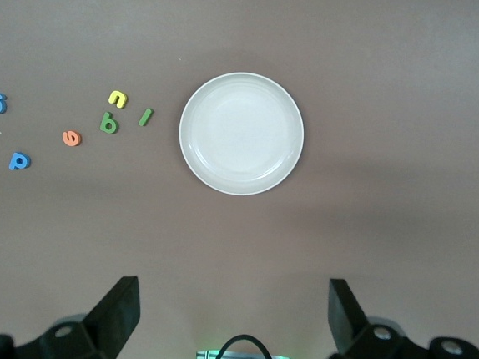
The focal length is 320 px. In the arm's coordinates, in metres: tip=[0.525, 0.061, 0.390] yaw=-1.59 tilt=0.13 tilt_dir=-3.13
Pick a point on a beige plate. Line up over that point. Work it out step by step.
Beige plate: at (241, 133)
Where the gripper would land: (248, 146)
Offset right in the picture ≈ -0.010 m
Offset up in the picture ≈ 0.022 m
Picture right, in the arm's axes = (cos(yaw), sin(yaw)) = (cos(-1.59), sin(-1.59)) = (-0.019, -1.000)
Picture up, in the arm's axes = (-sin(yaw), cos(yaw)) = (1.000, -0.019)
Move = offset right × picture right + offset up × picture up = -0.010 × (-0.019, -1.000) + 0.022 × (1.000, -0.019) = (0.022, 0.010) m
Goal = tip + move = (0.525, 0.061) + (0.022, 0.010) = (0.547, 0.071) m
Distance to move = √(0.022² + 0.010²) = 0.024 m
Lined up before moving (within 0.02 m)? 0.024 ≥ 0.02, so no
